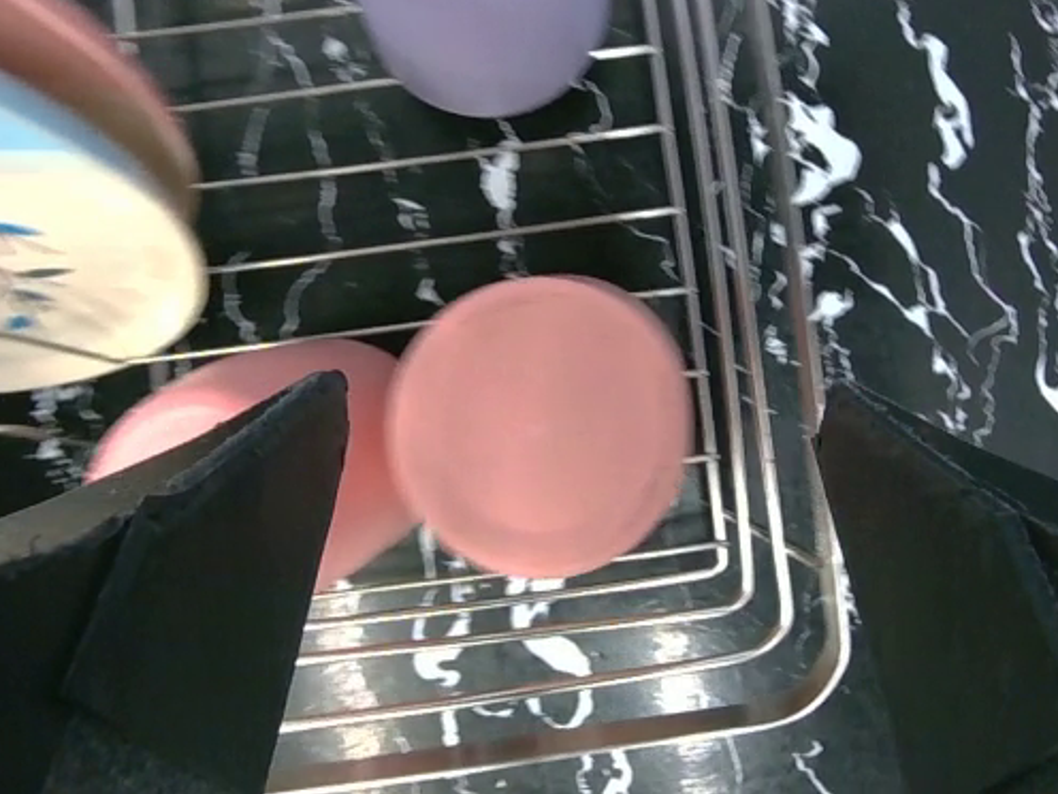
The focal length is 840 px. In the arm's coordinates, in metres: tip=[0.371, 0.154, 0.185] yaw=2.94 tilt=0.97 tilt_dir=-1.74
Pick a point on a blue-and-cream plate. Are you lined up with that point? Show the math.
Blue-and-cream plate: pixel (37, 235)
Going straight down, the gripper lands at: (579, 399)
Error right in the picture ≈ -0.152 m
Error up in the picture ≈ 0.044 m
Picture right, in the arm's axes = (cos(yaw), sin(yaw)) = (cos(2.94), sin(2.94)) = (-0.980, 0.200)
Picture up, in the arm's axes = (-sin(yaw), cos(yaw)) = (-0.200, -0.980)
Move = error right × picture right + error up × picture up = -0.152 × (-0.980, 0.200) + 0.044 × (-0.200, -0.980) = (0.140, -0.074) m
Goal = tip + move = (0.371, 0.154) + (0.140, -0.074) = (0.511, 0.080) m
Length of the move = √(0.140² + (-0.074)²) = 0.158 m
Lined up (within 0.02 m)? 0.158 ≥ 0.02, so no
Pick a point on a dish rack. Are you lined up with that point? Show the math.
Dish rack: pixel (359, 208)
Going straight down, the gripper lands at: (579, 399)
Error right in the picture ≈ -0.093 m
Error up in the picture ≈ 0.071 m
Picture right, in the arm's axes = (cos(yaw), sin(yaw)) = (cos(2.94), sin(2.94)) = (-0.980, 0.200)
Picture up, in the arm's axes = (-sin(yaw), cos(yaw)) = (-0.200, -0.980)
Move = error right × picture right + error up × picture up = -0.093 × (-0.980, 0.200) + 0.071 × (-0.200, -0.980) = (0.077, -0.088) m
Goal = tip + move = (0.371, 0.154) + (0.077, -0.088) = (0.448, 0.066) m
Length of the move = √(0.077² + (-0.088)²) = 0.117 m
Lined up (within 0.02 m)? 0.117 ≥ 0.02, so no
